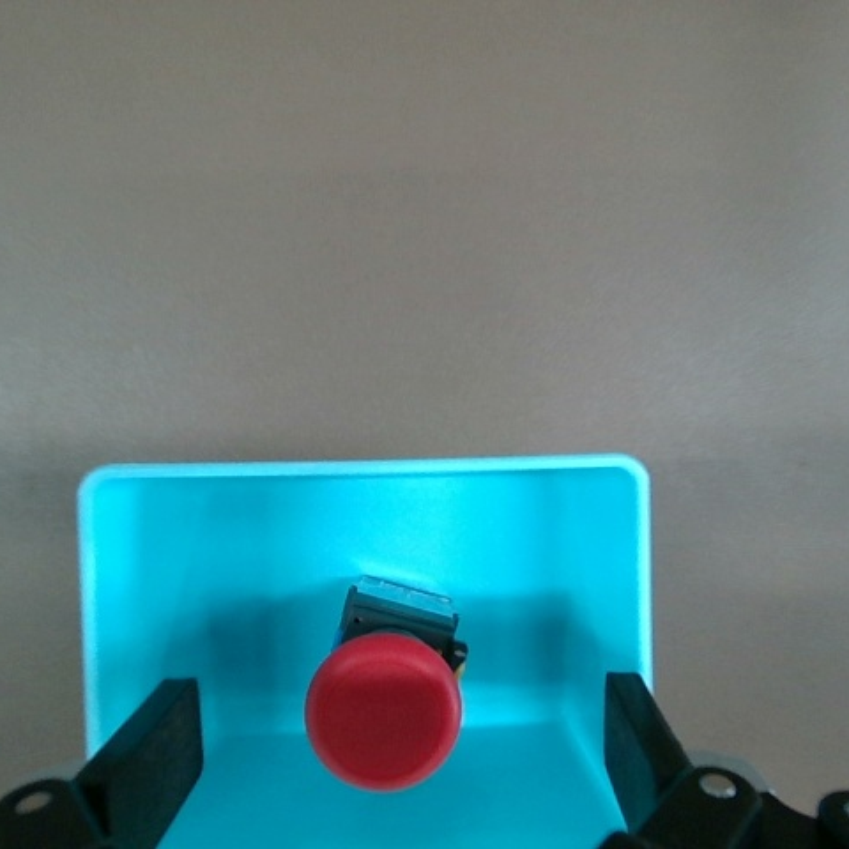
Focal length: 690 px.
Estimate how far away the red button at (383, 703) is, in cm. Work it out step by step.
Actual size: about 3.7 cm
Opposite edges: (383, 634), (383, 789)
Size in the image = 789 - 634 = 155 px
Distance = focal length * actual size / size in the image = 690 * 3.7 / 155 = 16.5 cm
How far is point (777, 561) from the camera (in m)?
0.249
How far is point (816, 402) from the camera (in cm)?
24.9
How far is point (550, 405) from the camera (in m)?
0.245
